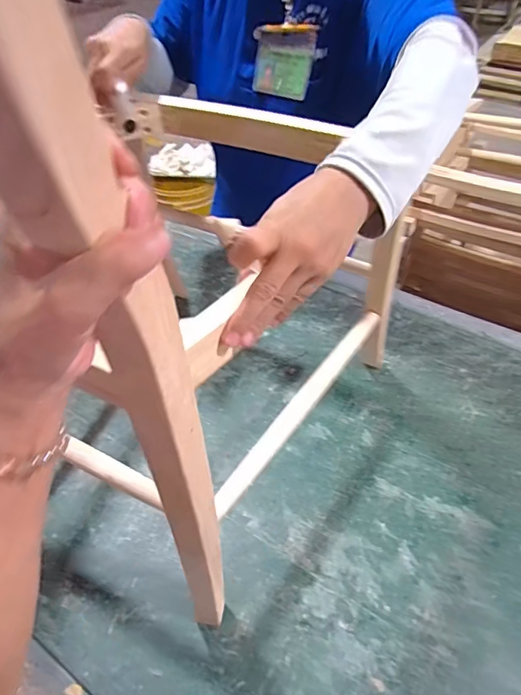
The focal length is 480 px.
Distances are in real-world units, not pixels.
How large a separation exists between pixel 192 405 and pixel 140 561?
37.6 centimetres

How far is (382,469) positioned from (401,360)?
23.2 centimetres

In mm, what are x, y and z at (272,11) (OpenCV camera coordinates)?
(17, -480, 690)

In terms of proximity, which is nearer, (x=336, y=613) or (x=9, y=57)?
(x=9, y=57)

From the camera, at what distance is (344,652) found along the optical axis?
56.2 centimetres

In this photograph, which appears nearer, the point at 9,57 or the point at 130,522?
the point at 9,57

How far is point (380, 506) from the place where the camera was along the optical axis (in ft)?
2.243

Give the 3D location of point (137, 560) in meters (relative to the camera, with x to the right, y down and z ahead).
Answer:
(-0.164, 0.283, 0.642)

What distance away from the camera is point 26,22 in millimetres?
143

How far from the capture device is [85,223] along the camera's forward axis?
7.60 inches

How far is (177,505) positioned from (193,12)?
2.513 feet

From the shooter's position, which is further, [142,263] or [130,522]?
[130,522]

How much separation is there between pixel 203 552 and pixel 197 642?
186mm

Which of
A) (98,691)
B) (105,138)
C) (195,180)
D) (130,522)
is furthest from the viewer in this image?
(195,180)

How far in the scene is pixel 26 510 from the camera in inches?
10.53

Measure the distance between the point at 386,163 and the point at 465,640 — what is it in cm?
53.8

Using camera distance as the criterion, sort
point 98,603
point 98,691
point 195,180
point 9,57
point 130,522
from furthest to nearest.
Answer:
point 195,180 > point 130,522 > point 98,603 > point 98,691 > point 9,57

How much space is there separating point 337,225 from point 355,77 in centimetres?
36.9

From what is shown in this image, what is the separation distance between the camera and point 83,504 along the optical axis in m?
0.696

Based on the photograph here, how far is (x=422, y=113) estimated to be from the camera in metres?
0.418

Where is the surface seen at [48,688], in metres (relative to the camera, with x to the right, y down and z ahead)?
(-0.239, 0.385, 0.546)

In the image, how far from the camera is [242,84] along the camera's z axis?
2.507 feet

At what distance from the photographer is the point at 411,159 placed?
399 mm
